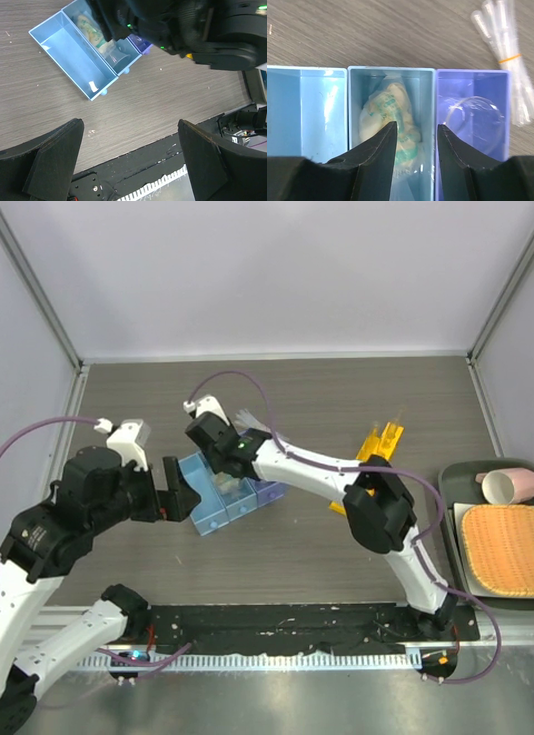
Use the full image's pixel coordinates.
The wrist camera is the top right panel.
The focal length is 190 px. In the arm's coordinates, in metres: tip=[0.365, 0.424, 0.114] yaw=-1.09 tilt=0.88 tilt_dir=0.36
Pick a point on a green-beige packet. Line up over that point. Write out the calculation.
Green-beige packet: at (387, 115)
Spot straight below the gripper: (409, 122)
Error right in the image: about -0.025 m
Error up in the image: about 0.008 m
Image right, in the arm's axes = (cos(yaw), sin(yaw)) = (cos(-1.09), sin(-1.09)) = (0.462, -0.887)
Image up, in the arm's axes = (-sin(yaw), cos(yaw)) = (0.887, 0.462)
Move = error right * image right + error up * image up = -0.025 * (0.462, -0.887) + 0.008 * (0.887, 0.462) = (-0.004, 0.026) m
Target = tip + move = (0.365, 0.424) + (-0.004, 0.026) = (0.361, 0.450) m
Length of the move = sqrt((-0.004)^2 + 0.026^2) = 0.026 m
Lined up before moving (within 0.02 m)? 0.026 >= 0.02, so no
